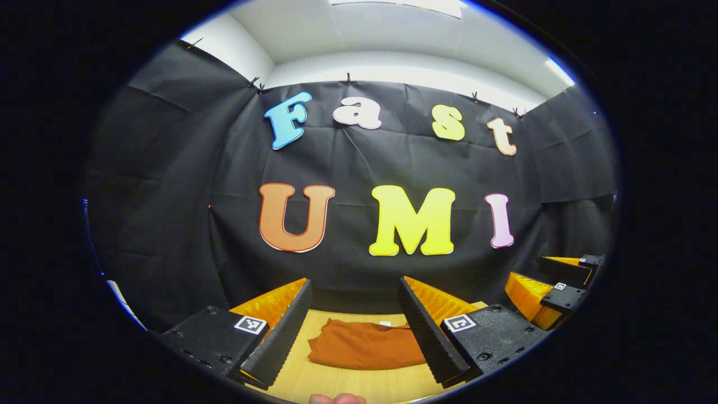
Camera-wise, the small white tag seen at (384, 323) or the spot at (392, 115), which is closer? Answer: The small white tag seen at (384, 323).
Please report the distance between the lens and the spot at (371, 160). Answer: 581 millimeters.
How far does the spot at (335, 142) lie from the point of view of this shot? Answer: 596 millimeters.
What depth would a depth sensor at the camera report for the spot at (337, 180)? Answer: 574 millimeters.
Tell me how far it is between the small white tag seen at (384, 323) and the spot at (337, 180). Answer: 596 millimeters.
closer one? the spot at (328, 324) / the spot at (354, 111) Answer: The spot at (328, 324).
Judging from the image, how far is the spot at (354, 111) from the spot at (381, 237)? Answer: 535 millimeters.
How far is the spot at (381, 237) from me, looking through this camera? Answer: 539 millimeters.
